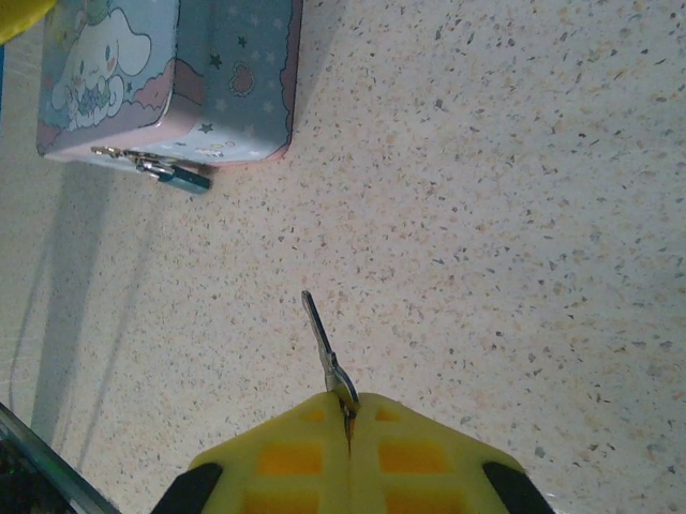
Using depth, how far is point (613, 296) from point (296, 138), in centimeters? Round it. Best guess: 17 centimeters.
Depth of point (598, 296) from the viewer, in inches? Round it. 6 inches.
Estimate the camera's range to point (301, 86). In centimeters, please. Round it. Maybe 23 centimeters.
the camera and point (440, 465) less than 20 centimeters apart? yes
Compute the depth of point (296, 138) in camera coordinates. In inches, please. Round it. Roughly 9 inches from the viewpoint.
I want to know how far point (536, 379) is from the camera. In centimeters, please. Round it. 15 centimeters or so.
